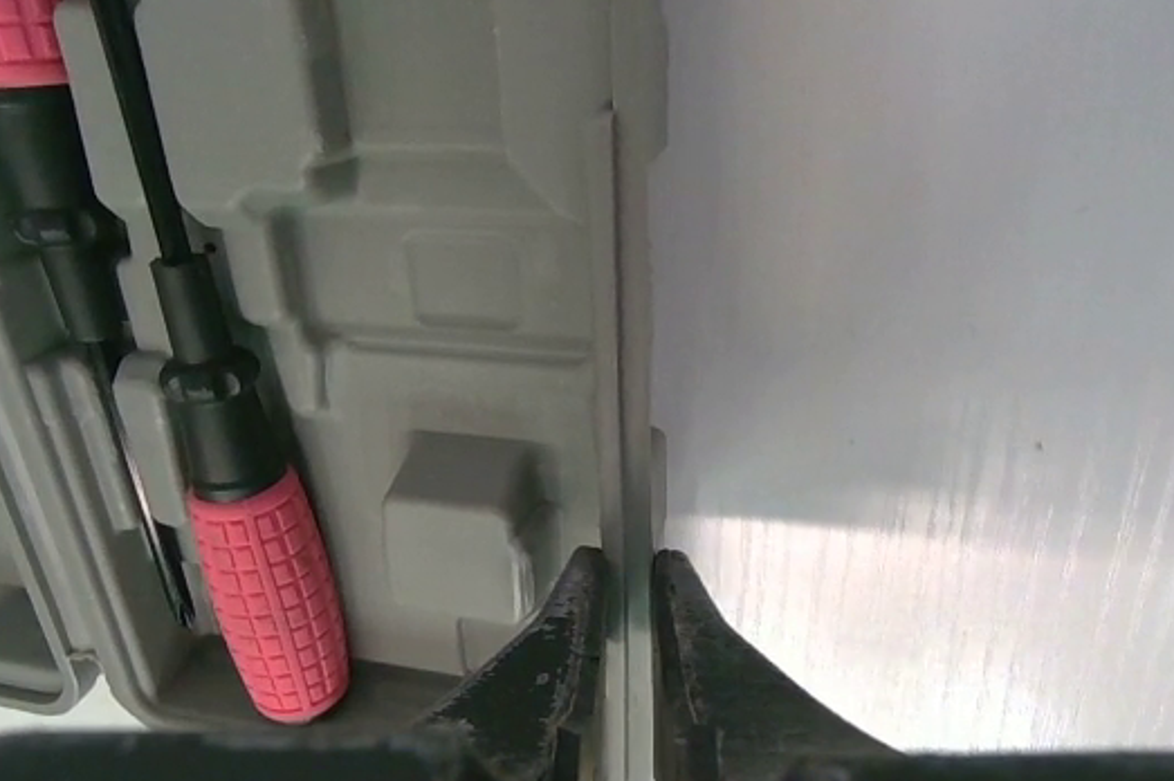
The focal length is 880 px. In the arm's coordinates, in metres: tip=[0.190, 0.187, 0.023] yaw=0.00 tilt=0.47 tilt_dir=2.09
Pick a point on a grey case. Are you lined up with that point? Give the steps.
Grey case: pixel (414, 115)
Going straight down, the gripper lands at: (631, 563)
Offset right in the picture ≈ -0.034 m
Offset up in the picture ≈ 0.070 m
Picture right, in the arm's axes = (cos(yaw), sin(yaw)) = (cos(0.00), sin(0.00)) = (1.000, 0.000)
Picture up, in the arm's axes = (-sin(yaw), cos(yaw)) = (0.000, 1.000)
Move = offset right × picture right + offset up × picture up = -0.034 × (1.000, 0.000) + 0.070 × (0.000, 1.000) = (-0.034, 0.070) m
New position = tip + move = (0.190, 0.187) + (-0.034, 0.070) = (0.156, 0.257) m
Distance to move = √((-0.034)² + 0.070²) = 0.078 m
Lined up (within 0.02 m)? 0.078 ≥ 0.02, so no
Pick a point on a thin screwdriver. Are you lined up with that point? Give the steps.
Thin screwdriver: pixel (259, 537)
Going straight down, the gripper lands at: (631, 563)
Offset right in the picture ≈ -0.066 m
Offset up in the picture ≈ 0.000 m
Picture right, in the arm's axes = (cos(yaw), sin(yaw)) = (cos(0.00), sin(0.00)) = (1.000, 0.000)
Picture up, in the arm's axes = (-sin(yaw), cos(yaw)) = (0.000, 1.000)
Move = offset right × picture right + offset up × picture up = -0.066 × (1.000, 0.000) + 0.000 × (0.000, 1.000) = (-0.066, 0.000) m
New position = tip + move = (0.190, 0.187) + (-0.066, 0.000) = (0.124, 0.187) m
Distance to move = √((-0.066)² + 0.000²) = 0.066 m
Lined up (within 0.02 m)? 0.066 ≥ 0.02, so no
